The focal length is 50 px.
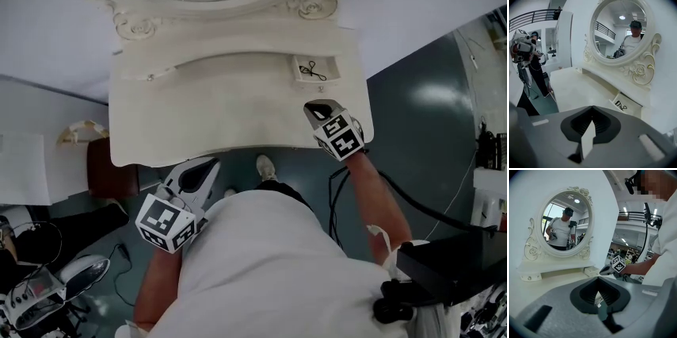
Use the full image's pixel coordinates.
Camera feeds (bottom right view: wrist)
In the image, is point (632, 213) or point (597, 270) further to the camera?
point (632, 213)

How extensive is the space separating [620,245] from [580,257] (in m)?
5.456

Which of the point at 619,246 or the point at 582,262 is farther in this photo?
the point at 619,246

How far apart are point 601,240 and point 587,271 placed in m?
0.567

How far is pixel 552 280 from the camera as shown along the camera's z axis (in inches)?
12.15

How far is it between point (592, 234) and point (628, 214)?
3.749m

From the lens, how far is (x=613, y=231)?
3.603 feet

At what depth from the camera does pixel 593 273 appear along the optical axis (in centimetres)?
48.8

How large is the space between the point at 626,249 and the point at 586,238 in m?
5.597

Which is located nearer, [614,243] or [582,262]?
[582,262]

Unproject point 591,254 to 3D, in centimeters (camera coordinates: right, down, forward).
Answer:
(-2.7, 1.2, 72.3)

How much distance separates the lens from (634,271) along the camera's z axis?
0.250 m

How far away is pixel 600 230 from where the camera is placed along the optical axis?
719 mm

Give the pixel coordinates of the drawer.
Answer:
(592, 271)

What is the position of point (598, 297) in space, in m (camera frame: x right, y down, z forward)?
(0.039, 0.337, 0.306)

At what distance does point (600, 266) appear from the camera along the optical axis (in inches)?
43.48

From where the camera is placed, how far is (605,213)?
66.0cm

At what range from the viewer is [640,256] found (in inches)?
79.48
